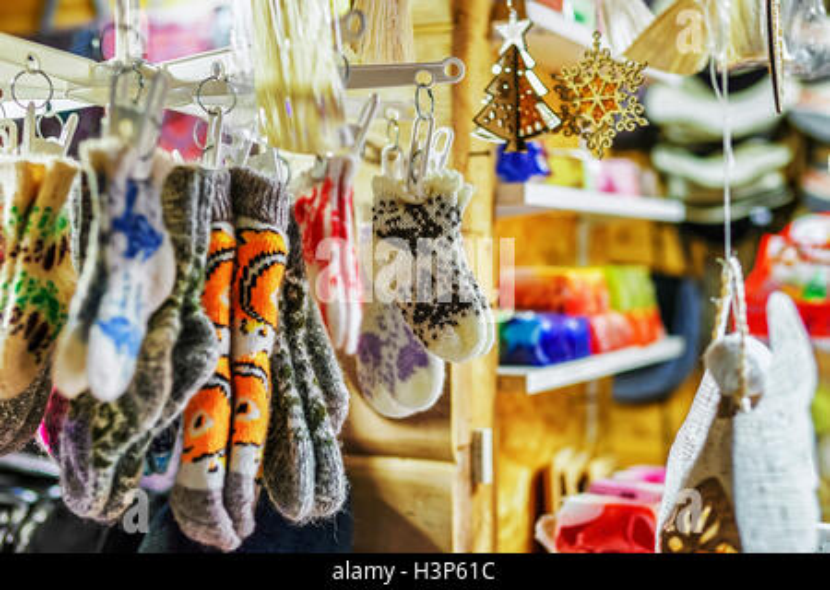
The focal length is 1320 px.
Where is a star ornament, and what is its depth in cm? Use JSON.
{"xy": [600, 98], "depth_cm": 116.3}
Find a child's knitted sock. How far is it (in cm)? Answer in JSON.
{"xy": [211, 404], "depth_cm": 91.9}
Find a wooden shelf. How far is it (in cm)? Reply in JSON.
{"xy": [587, 367], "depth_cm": 171.1}
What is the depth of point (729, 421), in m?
1.056
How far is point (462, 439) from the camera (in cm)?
145.8
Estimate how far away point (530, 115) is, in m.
1.156
